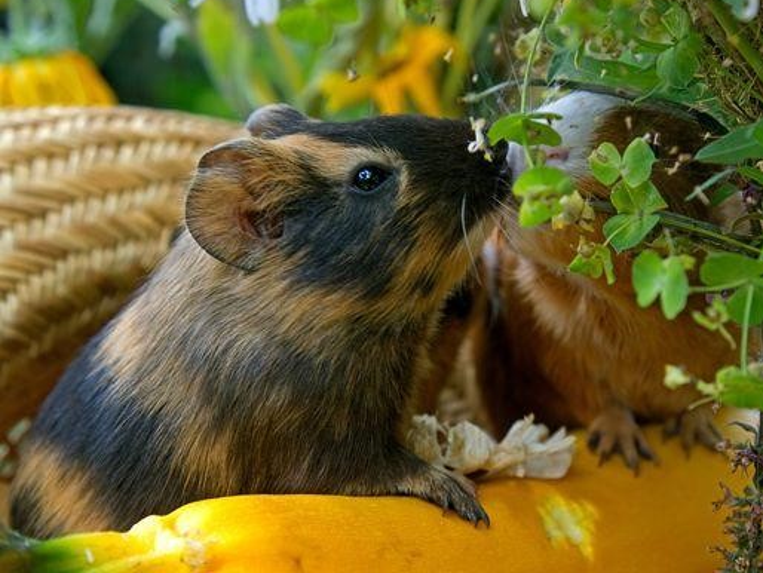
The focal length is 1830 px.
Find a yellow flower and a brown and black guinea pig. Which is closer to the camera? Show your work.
Yellow flower: at (397, 76), depth ≈ 83.1 cm
Brown and black guinea pig: at (275, 328), depth ≈ 53.3 cm
Comparison: 53.3 < 83.1
Closer to the camera: brown and black guinea pig
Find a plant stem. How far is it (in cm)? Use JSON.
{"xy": [696, 230], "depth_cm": 46.8}
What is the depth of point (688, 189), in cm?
55.1
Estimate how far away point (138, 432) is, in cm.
54.5
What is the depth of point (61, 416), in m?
0.57
